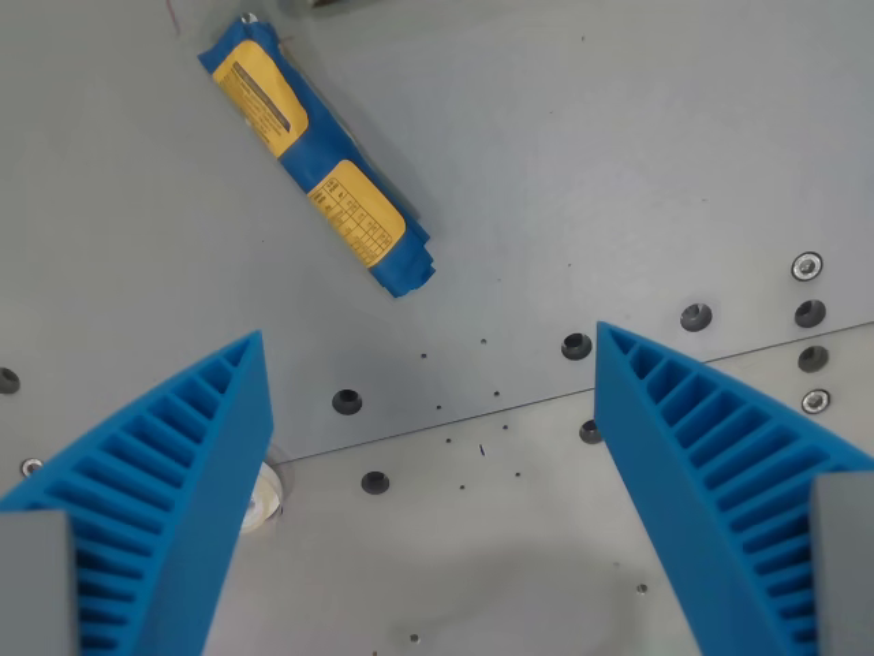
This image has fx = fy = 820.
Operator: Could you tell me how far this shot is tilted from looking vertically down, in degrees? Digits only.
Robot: 25
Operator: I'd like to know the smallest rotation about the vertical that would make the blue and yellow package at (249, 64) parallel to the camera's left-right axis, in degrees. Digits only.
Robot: 53
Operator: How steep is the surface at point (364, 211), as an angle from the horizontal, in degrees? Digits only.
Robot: 26
